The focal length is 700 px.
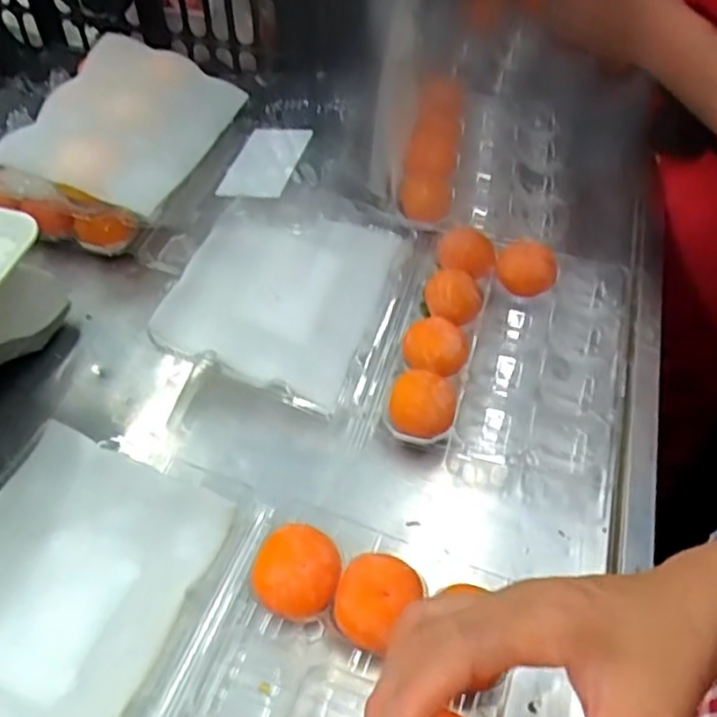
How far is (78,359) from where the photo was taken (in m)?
0.56

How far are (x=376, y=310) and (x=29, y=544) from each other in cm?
30.6

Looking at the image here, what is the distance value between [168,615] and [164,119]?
41.8 cm

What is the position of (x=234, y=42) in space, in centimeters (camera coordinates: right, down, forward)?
(-12.1, -30.9, 68.0)

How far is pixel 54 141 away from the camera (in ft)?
1.89

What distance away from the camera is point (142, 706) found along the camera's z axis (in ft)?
1.31

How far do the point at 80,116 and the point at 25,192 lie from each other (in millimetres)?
80

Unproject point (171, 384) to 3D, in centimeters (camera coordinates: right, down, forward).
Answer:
(-14.5, 2.1, 54.3)

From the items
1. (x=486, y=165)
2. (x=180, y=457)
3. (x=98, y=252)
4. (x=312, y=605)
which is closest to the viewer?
(x=312, y=605)

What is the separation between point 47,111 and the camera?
1.915ft

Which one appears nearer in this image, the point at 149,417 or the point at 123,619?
the point at 123,619

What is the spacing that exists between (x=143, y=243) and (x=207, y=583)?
0.991 feet

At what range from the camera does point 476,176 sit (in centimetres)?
68.1

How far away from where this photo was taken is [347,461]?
1.670 feet

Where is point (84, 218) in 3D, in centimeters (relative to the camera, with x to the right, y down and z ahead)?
(-23.4, -11.9, 59.4)

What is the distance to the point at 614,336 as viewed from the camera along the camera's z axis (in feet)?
1.82

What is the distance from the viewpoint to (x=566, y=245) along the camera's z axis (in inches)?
25.30

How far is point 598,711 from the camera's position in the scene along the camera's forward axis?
0.24 m

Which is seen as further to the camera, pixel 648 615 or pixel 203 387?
pixel 203 387

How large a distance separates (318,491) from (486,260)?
0.23 m

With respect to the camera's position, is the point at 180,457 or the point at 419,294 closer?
the point at 180,457

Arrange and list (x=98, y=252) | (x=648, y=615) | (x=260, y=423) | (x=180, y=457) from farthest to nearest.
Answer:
(x=98, y=252) → (x=260, y=423) → (x=180, y=457) → (x=648, y=615)

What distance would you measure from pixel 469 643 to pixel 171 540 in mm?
268
